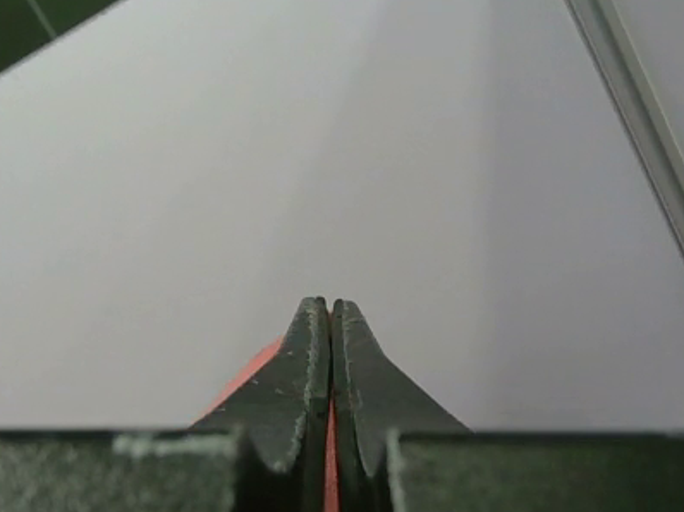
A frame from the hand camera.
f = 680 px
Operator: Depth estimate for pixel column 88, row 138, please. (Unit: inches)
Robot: The camera is 25.3 inches from pixel column 88, row 138.
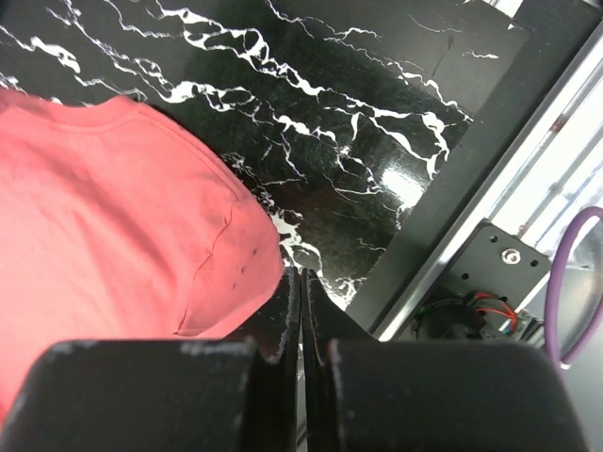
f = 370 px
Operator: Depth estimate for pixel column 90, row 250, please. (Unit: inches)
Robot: The camera is 14.7 inches from pixel column 90, row 250.
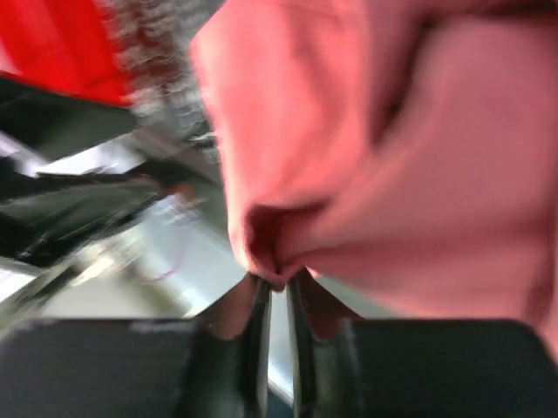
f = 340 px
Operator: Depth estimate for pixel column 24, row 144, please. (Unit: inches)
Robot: The camera is 8.5 inches from pixel column 24, row 144.
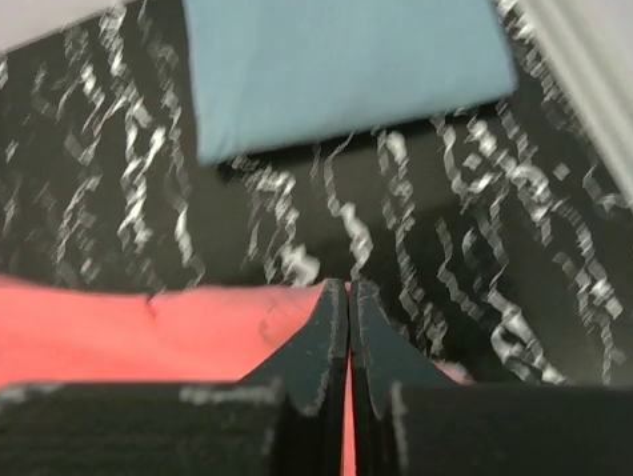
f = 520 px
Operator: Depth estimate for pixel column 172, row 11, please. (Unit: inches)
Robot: The camera is 21.6 inches from pixel column 172, row 11.
